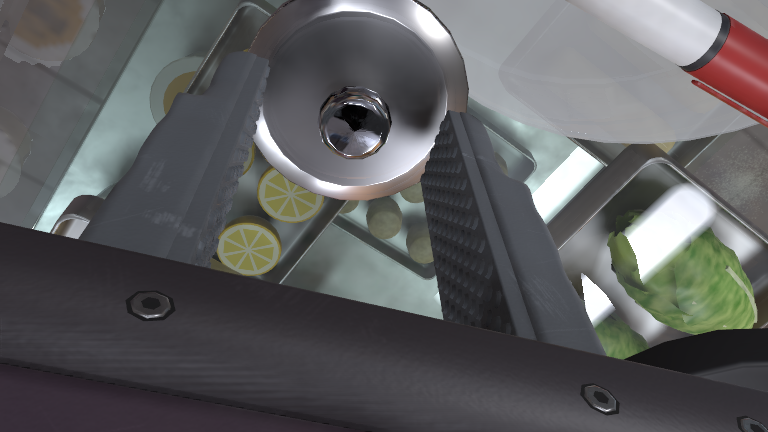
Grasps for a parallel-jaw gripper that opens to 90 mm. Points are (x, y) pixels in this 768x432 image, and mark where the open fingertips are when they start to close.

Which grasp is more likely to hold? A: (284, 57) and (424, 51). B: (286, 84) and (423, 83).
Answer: B

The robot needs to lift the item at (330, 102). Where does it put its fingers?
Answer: [[283, 108], [427, 109]]

